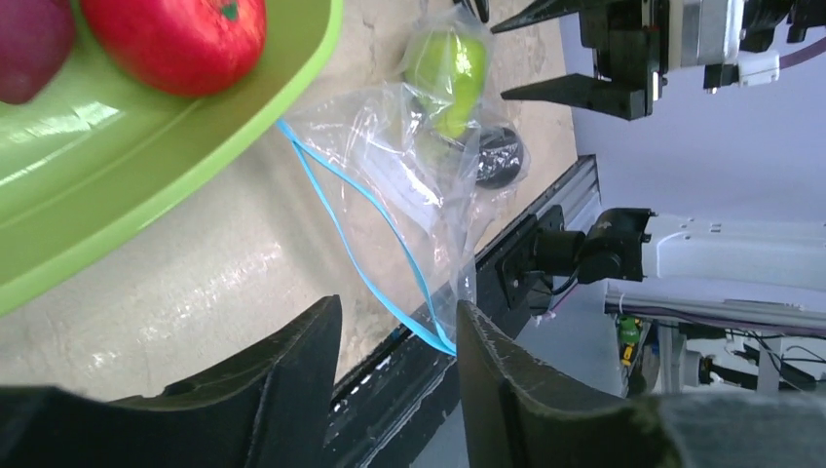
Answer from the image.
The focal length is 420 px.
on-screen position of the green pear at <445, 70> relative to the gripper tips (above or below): above
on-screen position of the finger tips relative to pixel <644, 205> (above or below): below
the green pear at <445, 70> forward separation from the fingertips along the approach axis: 0.240 m
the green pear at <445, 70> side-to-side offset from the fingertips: 0.029 m right
